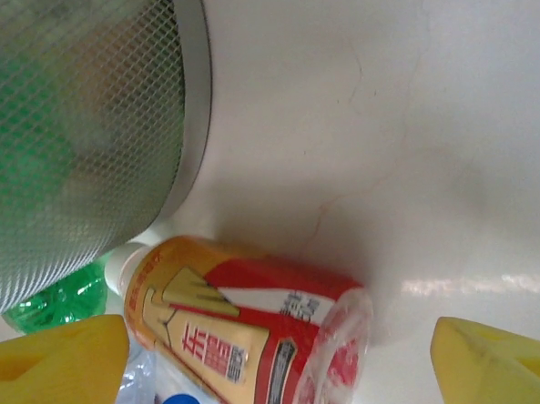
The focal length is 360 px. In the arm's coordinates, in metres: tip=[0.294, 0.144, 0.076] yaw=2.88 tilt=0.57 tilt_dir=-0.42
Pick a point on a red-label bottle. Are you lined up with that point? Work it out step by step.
Red-label bottle: at (245, 337)
Where the gripper would land: (363, 241)
Error right in the image ≈ -0.019 m
Error up in the image ≈ -0.018 m
Image right, in the arm's axes = (cos(yaw), sin(yaw)) = (cos(2.88), sin(2.88)) = (-0.966, 0.259)
Image up, in the arm's axes = (-sin(yaw), cos(yaw)) = (-0.259, -0.966)
Move = error right · image right + error up · image up = -0.019 · (-0.966, 0.259) + (-0.018) · (-0.259, -0.966) = (0.023, 0.012) m
New position = tip + move = (0.294, 0.144) + (0.023, 0.012) = (0.317, 0.156) m
Distance to move = √(0.023² + 0.012²) = 0.026 m
Lined up (within 0.02 m)? 0.026 ≥ 0.02, so no
